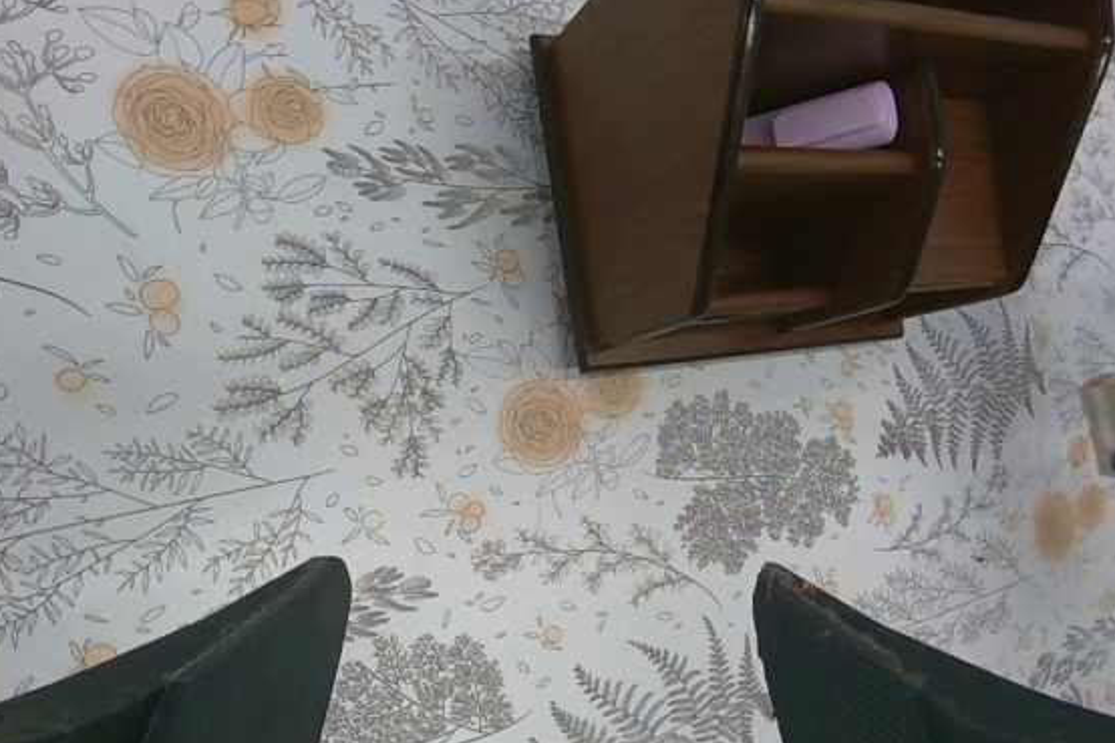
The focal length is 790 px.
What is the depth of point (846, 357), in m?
0.427
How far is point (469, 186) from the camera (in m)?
0.336
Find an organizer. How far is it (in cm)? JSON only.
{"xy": [709, 244], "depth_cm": 26.3}
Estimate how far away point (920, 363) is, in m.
0.452
